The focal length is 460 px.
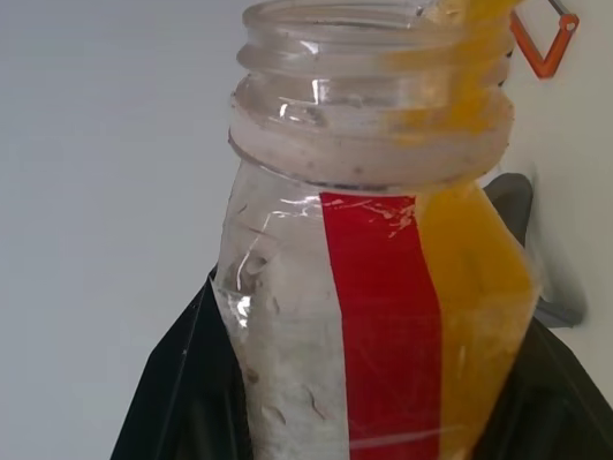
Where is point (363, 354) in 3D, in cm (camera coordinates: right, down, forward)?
(0.8, 1.7, 6.2)

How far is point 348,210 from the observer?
0.065m

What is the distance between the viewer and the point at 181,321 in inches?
2.74

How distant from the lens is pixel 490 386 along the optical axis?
2.53 inches

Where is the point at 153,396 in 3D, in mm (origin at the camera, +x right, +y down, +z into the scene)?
(-20, 22, 61)

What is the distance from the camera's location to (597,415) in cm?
6.1

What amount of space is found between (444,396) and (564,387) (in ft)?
0.052

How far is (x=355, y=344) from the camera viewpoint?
0.062m

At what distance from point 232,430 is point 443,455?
1.20 inches

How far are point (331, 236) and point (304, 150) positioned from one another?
1.3 centimetres

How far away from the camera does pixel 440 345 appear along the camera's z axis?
61 millimetres

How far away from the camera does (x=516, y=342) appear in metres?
0.064

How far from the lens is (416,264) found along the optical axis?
6.4 cm

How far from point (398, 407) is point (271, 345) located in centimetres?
1.9

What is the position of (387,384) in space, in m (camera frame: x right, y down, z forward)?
(0.011, 0.021, 0.062)

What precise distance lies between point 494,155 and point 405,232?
1.9 centimetres

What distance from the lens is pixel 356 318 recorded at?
0.199ft
